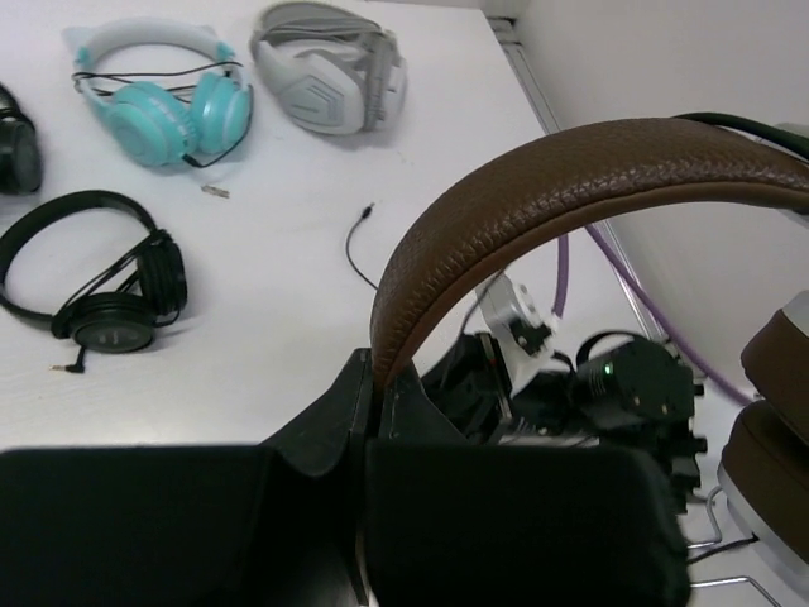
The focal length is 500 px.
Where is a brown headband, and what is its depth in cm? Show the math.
Pixel: (583, 176)
Edges: (376, 298), (750, 142)
Apparent size = √((750 − 376)² + (298 − 142)²) = 405 px
True size ≈ 8.1 cm
Depth = focal length × true size / apparent size = 500 × 8.1 / 405 = 10.0 cm
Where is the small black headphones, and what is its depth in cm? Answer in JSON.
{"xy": [116, 323], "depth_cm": 42.3}
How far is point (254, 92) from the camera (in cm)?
63.3
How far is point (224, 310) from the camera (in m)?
0.522
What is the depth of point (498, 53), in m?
0.860
